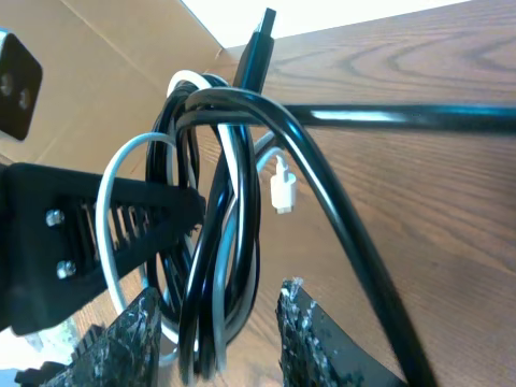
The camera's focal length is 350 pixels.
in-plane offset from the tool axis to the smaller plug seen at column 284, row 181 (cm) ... right by 2.9; up by 1.7
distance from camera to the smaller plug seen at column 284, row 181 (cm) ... 14.0
